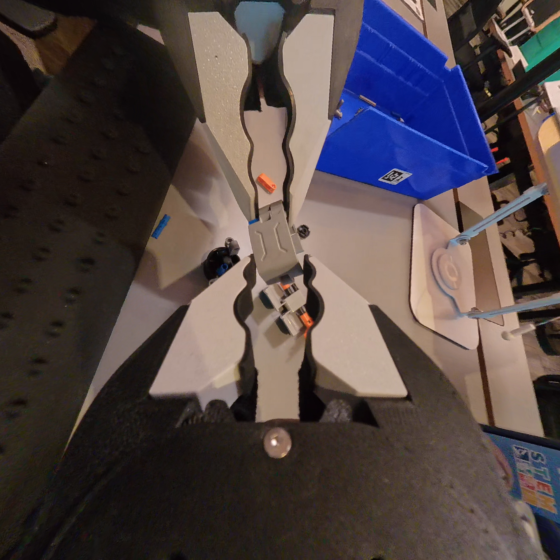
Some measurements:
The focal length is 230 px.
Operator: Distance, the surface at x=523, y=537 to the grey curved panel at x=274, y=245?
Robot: ~0.124 m
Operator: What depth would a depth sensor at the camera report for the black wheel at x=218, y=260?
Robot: ~0.202 m
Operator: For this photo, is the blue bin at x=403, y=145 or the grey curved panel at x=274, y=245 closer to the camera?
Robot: the grey curved panel
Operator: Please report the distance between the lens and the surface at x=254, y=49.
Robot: ~0.131 m
